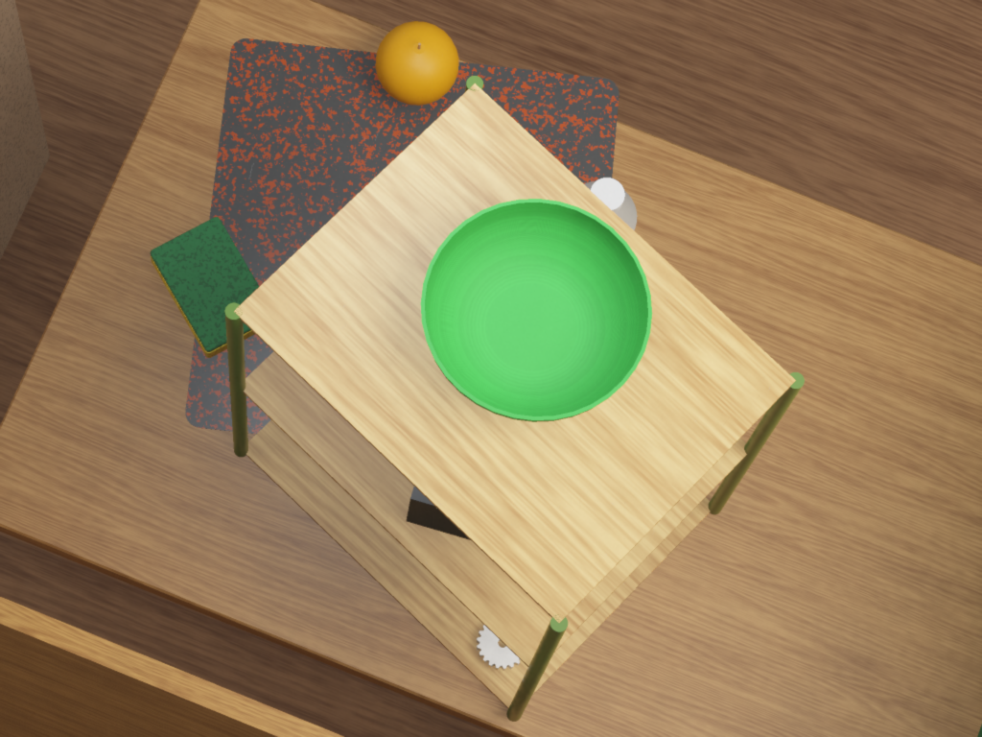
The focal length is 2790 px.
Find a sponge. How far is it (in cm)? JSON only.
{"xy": [205, 280], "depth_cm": 254.4}
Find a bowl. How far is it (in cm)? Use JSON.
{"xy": [536, 310], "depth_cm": 214.0}
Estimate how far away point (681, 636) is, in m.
2.510
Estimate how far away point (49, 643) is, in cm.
224.8
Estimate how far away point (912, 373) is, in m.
2.596
